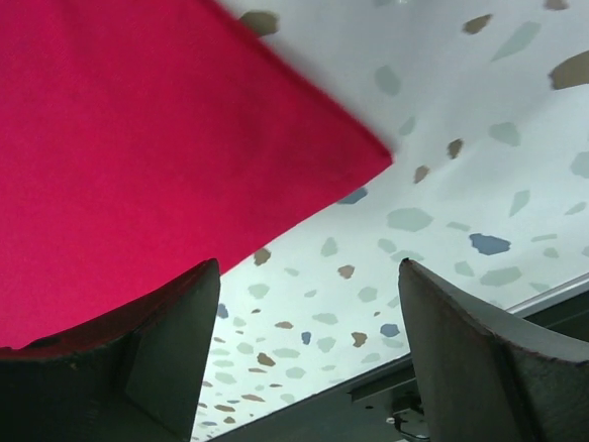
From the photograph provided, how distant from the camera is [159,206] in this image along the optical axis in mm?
183

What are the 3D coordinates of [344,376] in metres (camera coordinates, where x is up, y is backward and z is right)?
(-0.117, -0.296, 0.037)

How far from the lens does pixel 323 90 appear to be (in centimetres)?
13.7

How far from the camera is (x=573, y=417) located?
5.4 centimetres

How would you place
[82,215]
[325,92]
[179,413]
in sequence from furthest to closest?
[82,215], [325,92], [179,413]

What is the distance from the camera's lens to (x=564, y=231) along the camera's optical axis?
17.3 cm

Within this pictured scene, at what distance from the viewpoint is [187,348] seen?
0.114m

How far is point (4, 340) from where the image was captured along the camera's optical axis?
29.3cm

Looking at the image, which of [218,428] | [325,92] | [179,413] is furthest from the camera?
[218,428]

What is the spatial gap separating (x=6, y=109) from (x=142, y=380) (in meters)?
0.128

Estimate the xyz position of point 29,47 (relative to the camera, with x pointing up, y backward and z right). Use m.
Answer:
(0.058, -0.136, -0.089)

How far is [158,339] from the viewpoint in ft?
0.304

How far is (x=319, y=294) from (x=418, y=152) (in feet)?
0.343

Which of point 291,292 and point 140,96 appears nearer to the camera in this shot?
point 140,96

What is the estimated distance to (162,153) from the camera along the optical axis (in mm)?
162

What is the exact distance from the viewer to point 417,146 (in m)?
0.149

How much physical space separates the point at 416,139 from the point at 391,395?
0.210m

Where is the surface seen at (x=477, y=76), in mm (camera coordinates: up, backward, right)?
(48, -128, 60)

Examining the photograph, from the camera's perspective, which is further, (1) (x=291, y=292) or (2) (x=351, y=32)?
(1) (x=291, y=292)

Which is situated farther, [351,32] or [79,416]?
[351,32]

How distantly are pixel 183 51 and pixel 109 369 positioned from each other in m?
0.102

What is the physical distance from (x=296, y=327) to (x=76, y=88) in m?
0.175

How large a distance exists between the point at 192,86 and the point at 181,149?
29 mm
